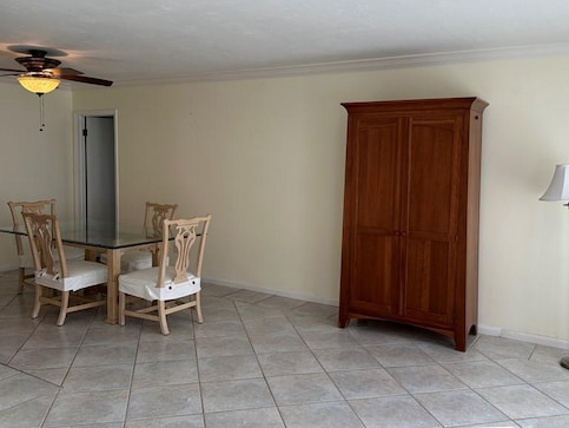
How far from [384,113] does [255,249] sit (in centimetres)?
224

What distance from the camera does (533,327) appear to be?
170 inches

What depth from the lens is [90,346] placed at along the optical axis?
423 centimetres

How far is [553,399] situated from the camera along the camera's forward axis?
3331 mm

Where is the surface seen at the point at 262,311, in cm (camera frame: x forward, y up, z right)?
(516, -92, -21)

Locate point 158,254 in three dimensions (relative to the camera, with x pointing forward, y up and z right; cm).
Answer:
(535, -39, -122)

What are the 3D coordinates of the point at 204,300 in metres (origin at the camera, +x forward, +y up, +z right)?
(5.57, -0.87, -0.81)

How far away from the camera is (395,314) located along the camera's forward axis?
440cm

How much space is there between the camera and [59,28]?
3.88 m

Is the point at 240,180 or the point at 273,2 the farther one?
the point at 240,180

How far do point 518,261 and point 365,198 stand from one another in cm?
132

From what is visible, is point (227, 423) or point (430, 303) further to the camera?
point (430, 303)

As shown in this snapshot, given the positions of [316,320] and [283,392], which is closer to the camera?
[283,392]

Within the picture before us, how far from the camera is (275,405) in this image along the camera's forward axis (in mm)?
3238

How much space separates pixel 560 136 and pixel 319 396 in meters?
2.64

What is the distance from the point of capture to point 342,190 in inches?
204

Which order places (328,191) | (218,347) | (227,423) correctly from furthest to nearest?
(328,191), (218,347), (227,423)

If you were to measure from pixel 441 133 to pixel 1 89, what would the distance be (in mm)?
5135

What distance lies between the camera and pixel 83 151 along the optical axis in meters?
7.30

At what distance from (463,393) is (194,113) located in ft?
13.6

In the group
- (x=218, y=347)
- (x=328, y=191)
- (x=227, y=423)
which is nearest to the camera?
(x=227, y=423)

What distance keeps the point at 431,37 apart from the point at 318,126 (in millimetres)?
1615

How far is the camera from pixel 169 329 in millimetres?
4636
